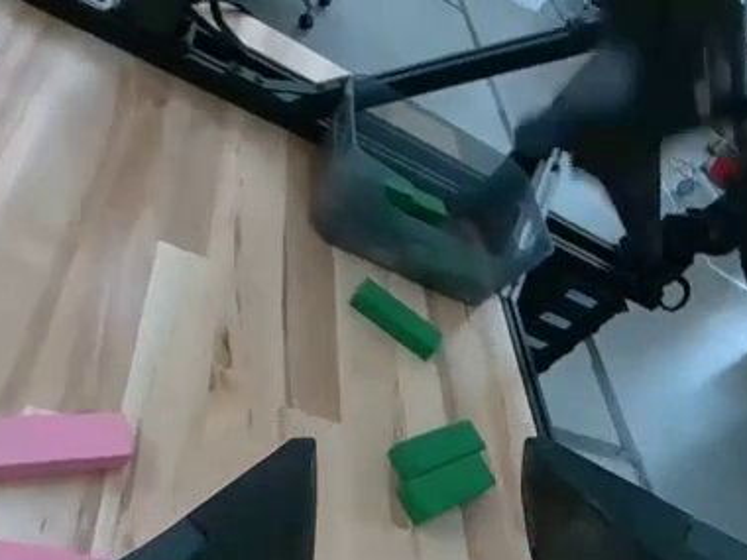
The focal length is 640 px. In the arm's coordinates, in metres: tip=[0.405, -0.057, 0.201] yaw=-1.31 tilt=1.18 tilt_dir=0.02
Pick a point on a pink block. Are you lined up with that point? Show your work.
Pink block: at (40, 447)
Spot straight below the gripper: below the picture
Gap right in the picture ≈ -0.065 m
Gap up in the picture ≈ 0.104 m
Picture right, in the arm's axes = (cos(yaw), sin(yaw)) = (cos(-1.31), sin(-1.31)) = (0.258, -0.966)
Picture up, in the arm's axes = (-sin(yaw), cos(yaw)) = (0.966, 0.258)
Move = gap right * picture right + gap up * picture up = -0.065 * (0.258, -0.966) + 0.104 * (0.966, 0.258) = (0.084, 0.090) m
Target = tip + move = (0.405, -0.057) + (0.084, 0.090) = (0.489, 0.033) m
Length of the move = sqrt(0.084^2 + 0.090^2) = 0.123 m
Lined up (within 0.02 m)? 0.123 >= 0.02, so no
